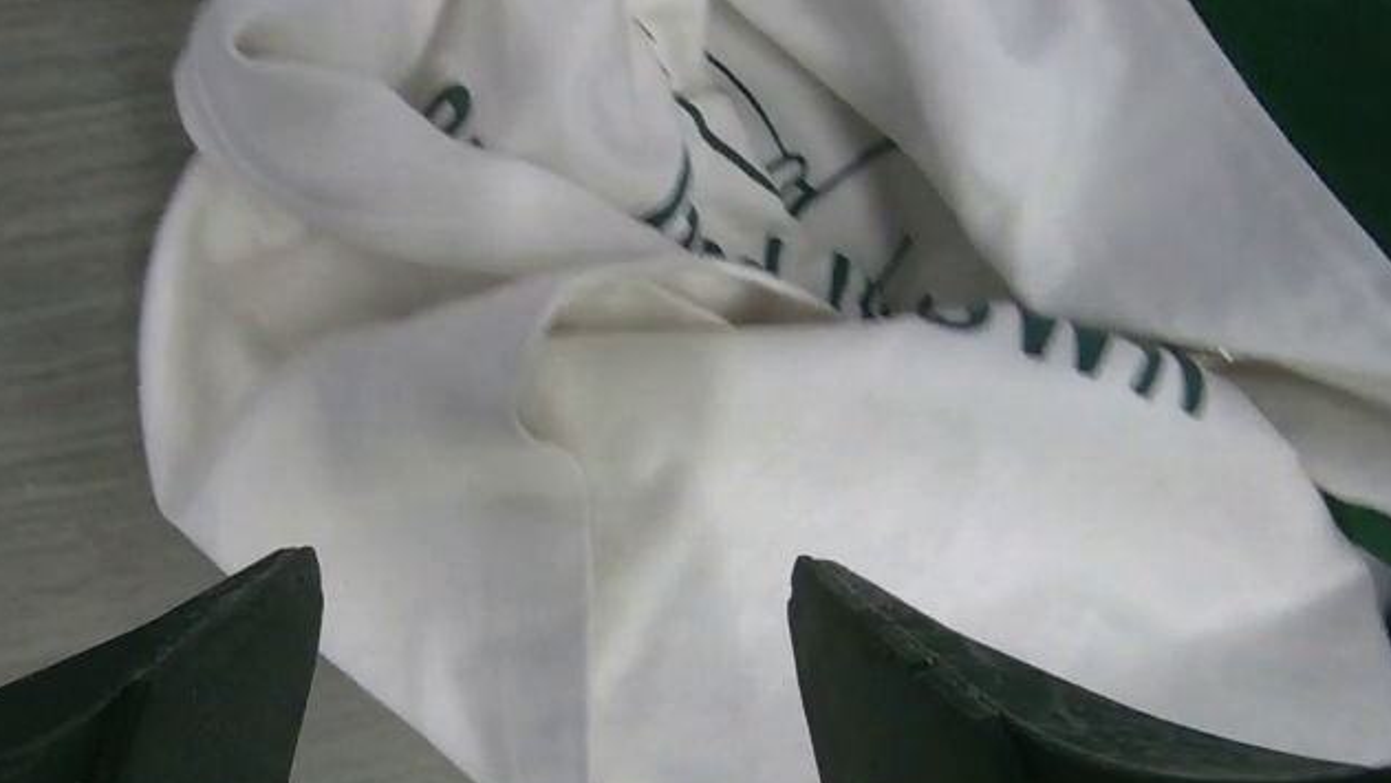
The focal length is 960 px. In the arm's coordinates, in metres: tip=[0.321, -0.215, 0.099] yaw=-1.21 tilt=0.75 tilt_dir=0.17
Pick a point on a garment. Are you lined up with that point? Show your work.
Garment: pixel (519, 347)
Going straight down, the gripper lands at: (510, 519)
Error right in the picture: about -0.002 m
Error up in the picture: about 0.035 m
Picture right, in the arm's axes = (cos(yaw), sin(yaw)) = (cos(-1.21), sin(-1.21)) = (0.353, -0.936)
Picture up, in the arm's axes = (-sin(yaw), cos(yaw)) = (0.936, 0.353)
Move = error right * picture right + error up * picture up = -0.002 * (0.353, -0.936) + 0.035 * (0.936, 0.353) = (0.032, 0.014) m
Goal = tip + move = (0.321, -0.215) + (0.032, 0.014) = (0.353, -0.201) m
Distance to move = sqrt(0.032^2 + 0.014^2) = 0.035 m
Lined up (within 0.02 m)? 0.035 >= 0.02, so no
